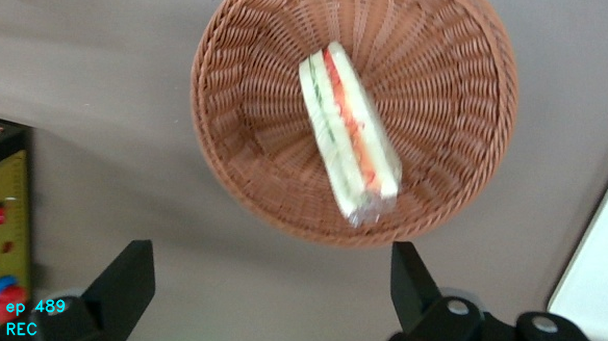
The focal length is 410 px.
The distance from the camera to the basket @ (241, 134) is 42.2 centimeters.
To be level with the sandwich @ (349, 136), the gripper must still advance 17.4 centimeters.
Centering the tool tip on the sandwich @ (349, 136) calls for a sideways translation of 4.9 centimeters right.
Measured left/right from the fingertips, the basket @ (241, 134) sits 5.3 centimeters left.
